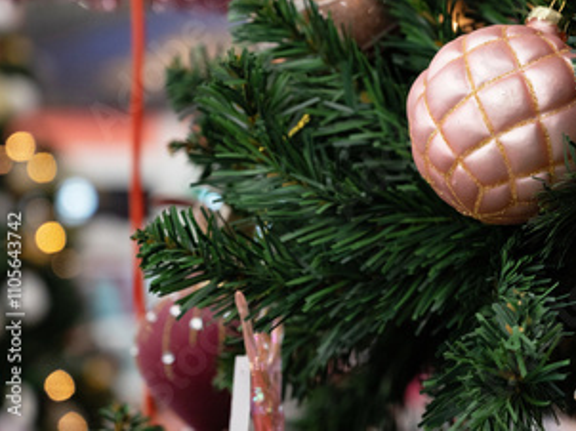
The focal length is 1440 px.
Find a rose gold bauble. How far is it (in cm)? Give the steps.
Pixel: (496, 119)
Opposite edges: (466, 214), (531, 21)
Size in the image = sqrt((531 - 466)**2 + (214 - 21)**2) = 204 px
Real size ~ 8.3 cm
Depth = focal length * real size / size in the image = 1440 * 8.3 / 204 = 58.6 cm
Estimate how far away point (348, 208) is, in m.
0.668
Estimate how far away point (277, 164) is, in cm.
66.0
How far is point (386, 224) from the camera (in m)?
0.653
